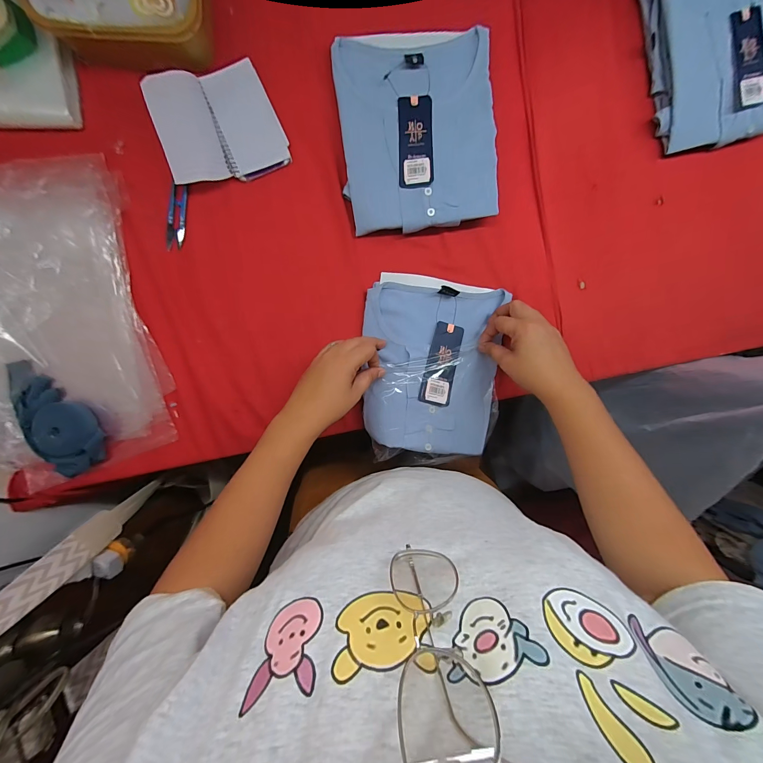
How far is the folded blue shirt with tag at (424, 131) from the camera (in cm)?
45.6
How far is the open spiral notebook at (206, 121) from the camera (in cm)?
44.3
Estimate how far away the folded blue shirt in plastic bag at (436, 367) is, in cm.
48.6
